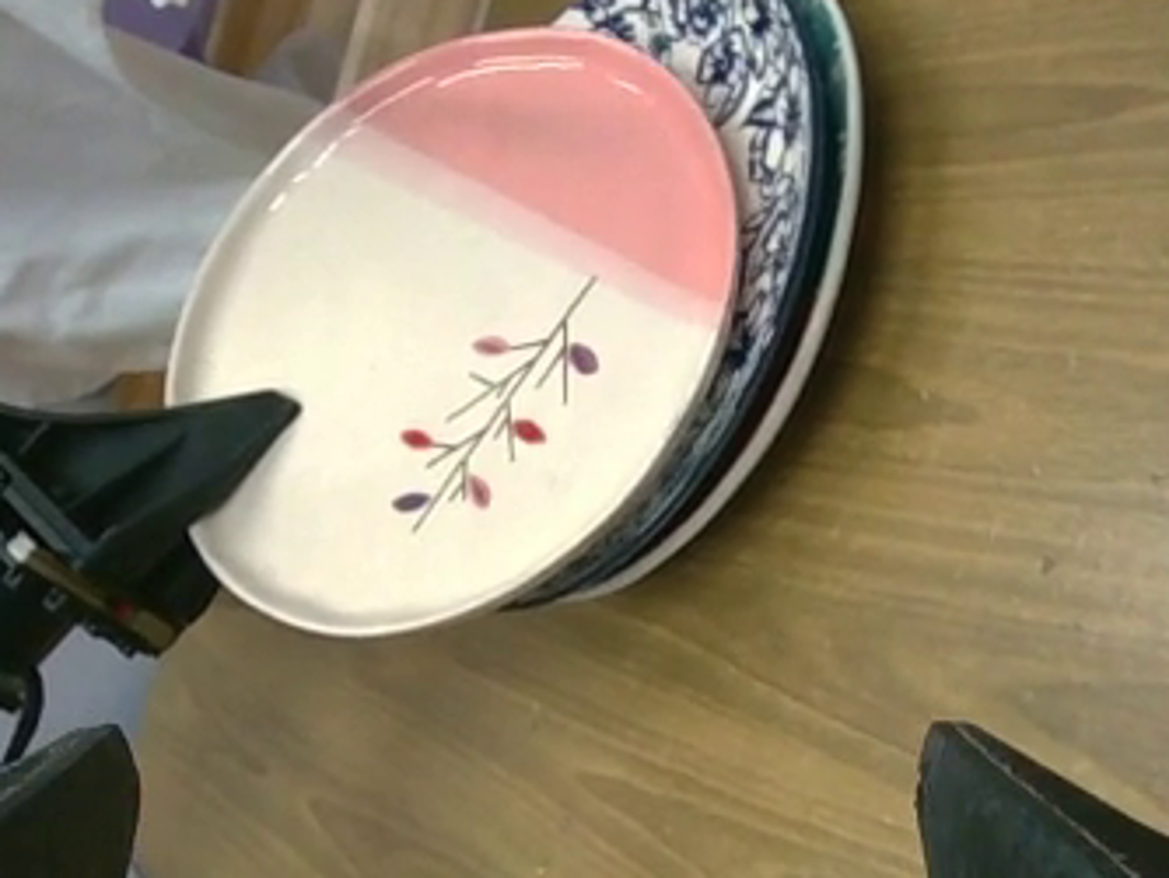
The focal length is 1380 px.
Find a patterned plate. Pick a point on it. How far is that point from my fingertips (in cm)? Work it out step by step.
Where the fingertips would meet: pixel (520, 759), depth: about 14.9 cm
Patterned plate: pixel (484, 264), depth: about 44.5 cm
Forward = object depth - fingertip depth = 44.5 - 14.9 = 29.6 cm
Right of the fingertips: about -2.4 cm
Down from the fingertips: about -12.1 cm
Distance = sqrt(forward^2 + right^2 + down^2) = sqrt(29.6^2 + (-2.4)^2 + (-12.1)^2) = 32.1 cm
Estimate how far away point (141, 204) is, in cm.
58.5
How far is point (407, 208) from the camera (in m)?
0.465
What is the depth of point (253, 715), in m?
0.669
